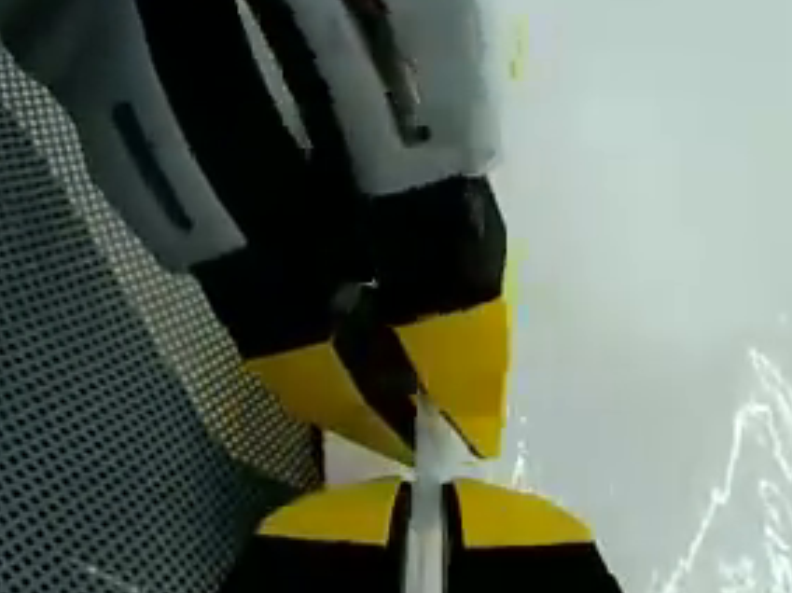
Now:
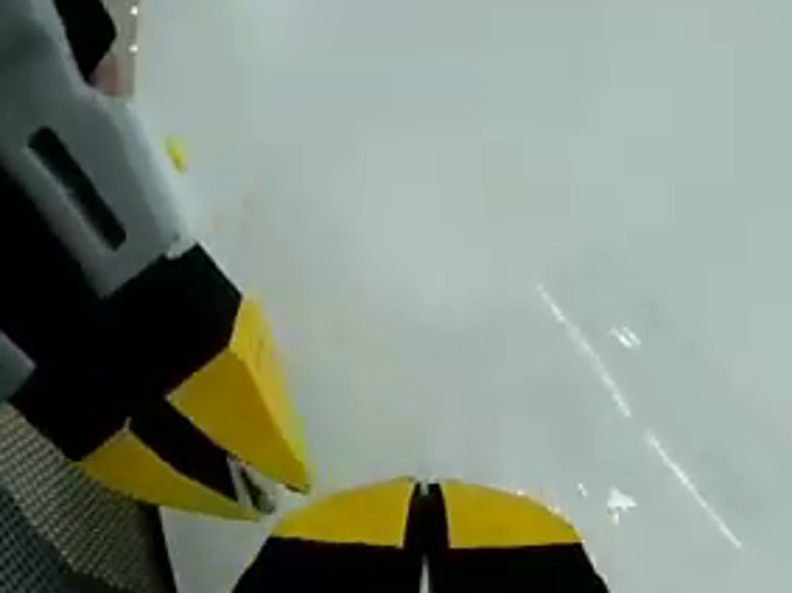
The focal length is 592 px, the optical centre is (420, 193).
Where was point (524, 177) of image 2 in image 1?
[760, 66]
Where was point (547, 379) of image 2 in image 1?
[787, 279]
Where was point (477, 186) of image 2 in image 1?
[711, 70]
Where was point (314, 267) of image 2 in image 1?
[537, 136]
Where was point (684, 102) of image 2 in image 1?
out of view
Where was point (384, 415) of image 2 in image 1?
[608, 301]
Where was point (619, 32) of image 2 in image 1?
out of view
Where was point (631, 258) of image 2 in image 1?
out of view
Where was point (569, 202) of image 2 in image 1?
out of view
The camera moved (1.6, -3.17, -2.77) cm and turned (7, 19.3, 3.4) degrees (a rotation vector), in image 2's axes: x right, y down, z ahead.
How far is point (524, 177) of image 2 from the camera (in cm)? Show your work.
In image 1: (760, 66)
Lens distortion: too large to triangulate
Depth ≈ 37.8 cm
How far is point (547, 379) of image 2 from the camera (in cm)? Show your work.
In image 1: (787, 279)
Lens distortion: too large to triangulate
Depth ≈ 26.1 cm
